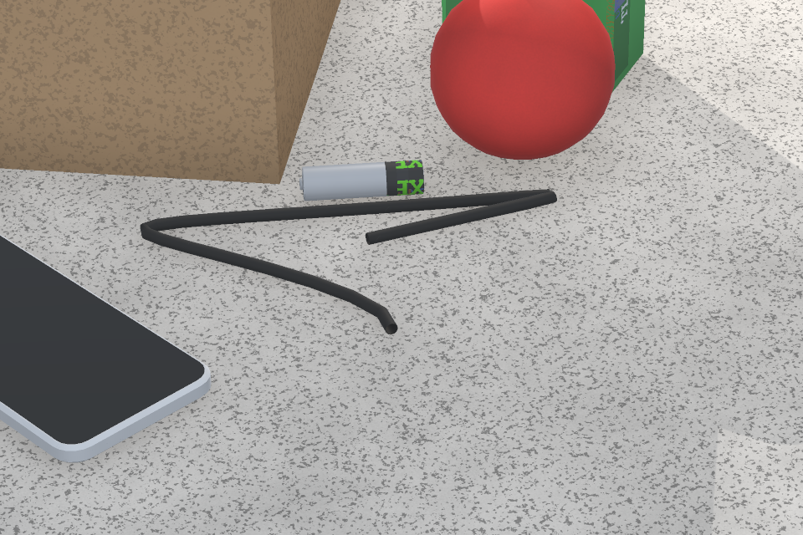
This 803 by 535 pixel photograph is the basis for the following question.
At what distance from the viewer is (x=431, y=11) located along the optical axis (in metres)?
1.219

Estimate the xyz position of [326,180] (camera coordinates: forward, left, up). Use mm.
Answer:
(1073, 31, 36)

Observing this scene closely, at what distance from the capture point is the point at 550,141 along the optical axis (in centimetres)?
107.7

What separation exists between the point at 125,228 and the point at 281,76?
0.298 ft

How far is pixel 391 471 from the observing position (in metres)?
0.930

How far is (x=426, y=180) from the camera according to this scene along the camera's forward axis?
109.4 centimetres

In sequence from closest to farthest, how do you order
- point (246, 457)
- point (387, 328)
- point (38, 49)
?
point (246, 457)
point (387, 328)
point (38, 49)

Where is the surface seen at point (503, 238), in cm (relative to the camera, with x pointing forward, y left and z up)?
(105.6, -4.1, 1.2)

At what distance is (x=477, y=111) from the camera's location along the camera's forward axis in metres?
1.071

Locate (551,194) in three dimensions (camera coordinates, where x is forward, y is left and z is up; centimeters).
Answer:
(107.4, -6.2, 3.0)

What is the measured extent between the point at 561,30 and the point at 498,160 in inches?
2.77

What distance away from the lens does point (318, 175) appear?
107.4cm

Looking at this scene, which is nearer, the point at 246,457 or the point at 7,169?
the point at 246,457

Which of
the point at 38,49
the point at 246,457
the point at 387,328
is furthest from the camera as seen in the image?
the point at 38,49

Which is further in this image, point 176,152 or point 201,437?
point 176,152

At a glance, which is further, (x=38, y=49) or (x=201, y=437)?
(x=38, y=49)

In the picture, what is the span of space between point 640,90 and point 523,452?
0.876 ft

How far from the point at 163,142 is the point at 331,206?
0.079 m

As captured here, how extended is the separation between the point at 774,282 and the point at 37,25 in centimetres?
31.7

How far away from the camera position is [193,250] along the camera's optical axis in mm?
1046

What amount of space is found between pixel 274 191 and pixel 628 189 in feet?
0.484

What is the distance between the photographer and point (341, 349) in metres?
0.993

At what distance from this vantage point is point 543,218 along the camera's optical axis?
1068 millimetres
